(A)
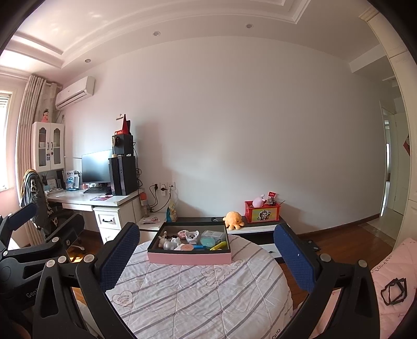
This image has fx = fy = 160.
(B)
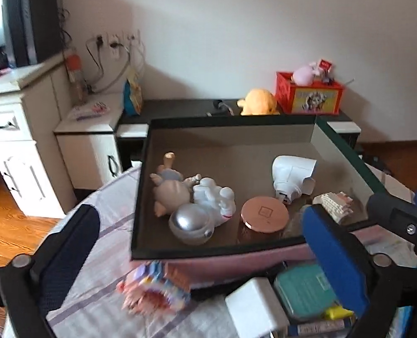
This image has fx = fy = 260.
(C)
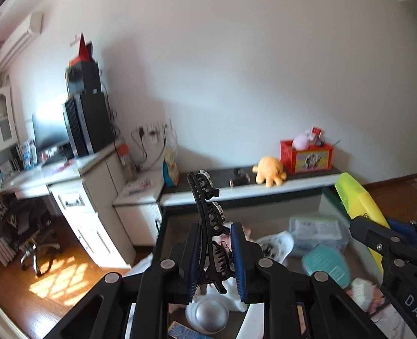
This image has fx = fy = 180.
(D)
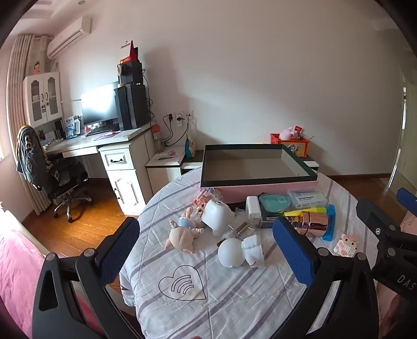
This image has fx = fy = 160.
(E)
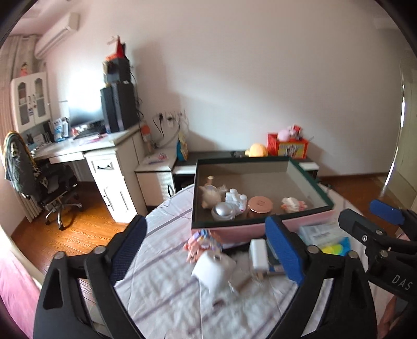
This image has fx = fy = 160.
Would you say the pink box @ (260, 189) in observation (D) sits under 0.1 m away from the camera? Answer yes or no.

no

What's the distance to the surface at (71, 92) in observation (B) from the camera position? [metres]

1.13 m

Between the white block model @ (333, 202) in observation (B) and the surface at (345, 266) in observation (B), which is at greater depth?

the white block model @ (333, 202) in observation (B)

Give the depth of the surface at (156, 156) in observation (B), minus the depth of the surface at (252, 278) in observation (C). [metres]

0.30 m

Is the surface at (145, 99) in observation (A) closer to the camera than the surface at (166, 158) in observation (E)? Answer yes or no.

no

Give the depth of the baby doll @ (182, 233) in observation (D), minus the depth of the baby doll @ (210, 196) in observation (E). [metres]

-0.09 m

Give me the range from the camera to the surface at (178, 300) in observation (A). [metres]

0.32 m

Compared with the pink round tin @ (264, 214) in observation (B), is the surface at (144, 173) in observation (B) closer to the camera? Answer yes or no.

no

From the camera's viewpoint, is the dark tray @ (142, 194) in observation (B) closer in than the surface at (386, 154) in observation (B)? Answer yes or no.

yes

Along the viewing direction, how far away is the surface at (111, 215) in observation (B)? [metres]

0.29 m

